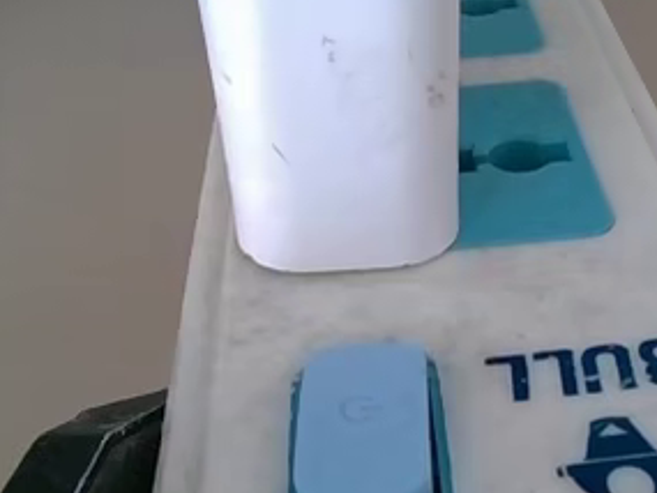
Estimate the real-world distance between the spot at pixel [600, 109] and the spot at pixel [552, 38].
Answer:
Straight-line distance, the spot at pixel [600, 109] to the spot at pixel [552, 38]: 19mm.
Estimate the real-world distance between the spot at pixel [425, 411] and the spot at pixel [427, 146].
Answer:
Straight-line distance, the spot at pixel [425, 411] to the spot at pixel [427, 146]: 25mm.
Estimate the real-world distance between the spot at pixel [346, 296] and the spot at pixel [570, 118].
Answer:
Straight-line distance, the spot at pixel [346, 296] to the spot at pixel [570, 118]: 39mm.
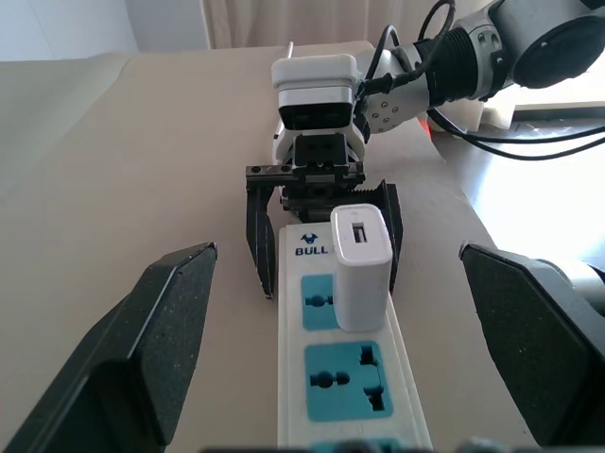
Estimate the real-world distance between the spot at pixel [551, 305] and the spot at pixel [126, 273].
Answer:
Straight-line distance, the spot at pixel [551, 305] to the spot at pixel [126, 273]: 271mm.
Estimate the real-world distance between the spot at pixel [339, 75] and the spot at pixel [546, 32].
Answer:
Straight-line distance, the spot at pixel [339, 75] to the spot at pixel [546, 32]: 166mm.
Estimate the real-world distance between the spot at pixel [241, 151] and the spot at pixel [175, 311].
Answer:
Straight-line distance, the spot at pixel [241, 151] to the spot at pixel [175, 311]: 339mm.
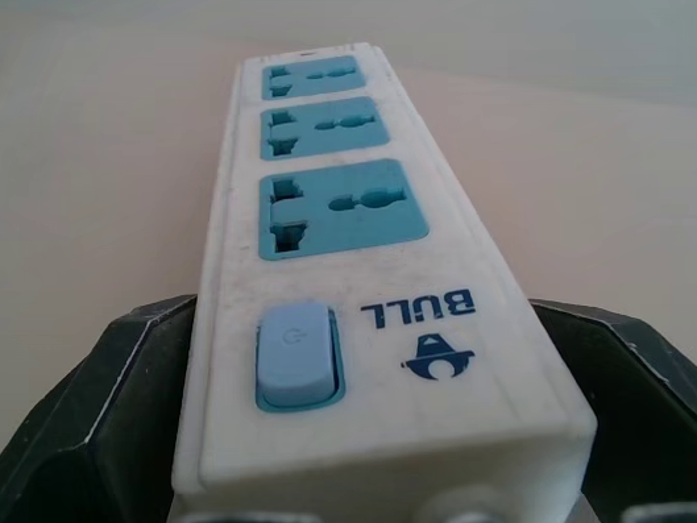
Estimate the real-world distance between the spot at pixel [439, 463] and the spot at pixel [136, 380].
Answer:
Straight-line distance, the spot at pixel [439, 463] to the spot at pixel [136, 380]: 39mm.
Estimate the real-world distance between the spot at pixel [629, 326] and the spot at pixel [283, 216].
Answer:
Straight-line distance, the spot at pixel [629, 326] to the spot at pixel [283, 216]: 60mm.
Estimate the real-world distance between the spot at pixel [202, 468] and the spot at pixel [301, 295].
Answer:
Straight-line distance, the spot at pixel [202, 468] to the spot at pixel [301, 295]: 30mm.
